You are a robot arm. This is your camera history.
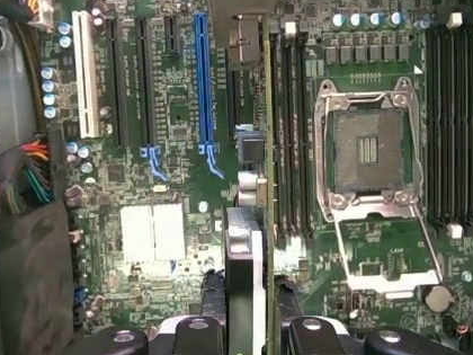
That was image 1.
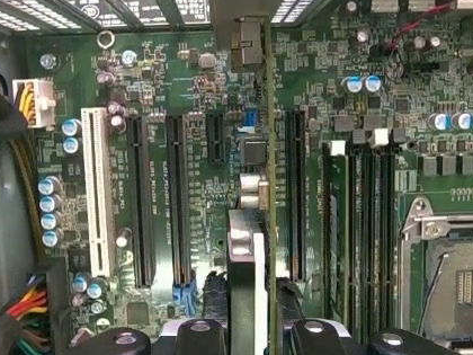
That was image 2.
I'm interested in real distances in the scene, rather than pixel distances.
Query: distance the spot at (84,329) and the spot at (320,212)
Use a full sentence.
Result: The real-world distance between the spot at (84,329) and the spot at (320,212) is approximately 5.6 inches.
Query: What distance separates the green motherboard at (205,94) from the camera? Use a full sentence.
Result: The camera depth at the green motherboard at (205,94) is 9.0 inches.
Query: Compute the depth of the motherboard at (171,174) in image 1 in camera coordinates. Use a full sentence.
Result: The camera depth at the motherboard at (171,174) in image 1 is 12.6 inches.
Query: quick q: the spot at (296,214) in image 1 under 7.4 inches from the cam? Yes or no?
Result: No.
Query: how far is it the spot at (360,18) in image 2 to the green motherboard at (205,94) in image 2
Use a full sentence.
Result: As the crow flies, the spot at (360,18) in image 2 to the green motherboard at (205,94) in image 2 is 3.4 inches.
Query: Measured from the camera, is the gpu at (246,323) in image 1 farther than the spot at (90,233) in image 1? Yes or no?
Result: No.
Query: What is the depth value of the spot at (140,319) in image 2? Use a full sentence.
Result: As far as I can tell, the spot at (140,319) in image 2 is 9.6 inches from the camera.
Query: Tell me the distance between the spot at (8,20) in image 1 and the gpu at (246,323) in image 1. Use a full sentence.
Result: The straight-line distance between the spot at (8,20) in image 1 and the gpu at (246,323) in image 1 is 9.7 inches.
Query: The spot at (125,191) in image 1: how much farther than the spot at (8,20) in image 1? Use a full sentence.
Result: Relative to the spot at (8,20) in image 1, the spot at (125,191) in image 1 is further back by 2.0 inches.
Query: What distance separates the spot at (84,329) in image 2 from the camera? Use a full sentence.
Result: Along the camera's viewing axis, the spot at (84,329) in image 2 is 9.6 inches out.
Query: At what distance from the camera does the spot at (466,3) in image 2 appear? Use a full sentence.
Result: The range from the camera to the spot at (466,3) in image 2 is 7.8 inches.
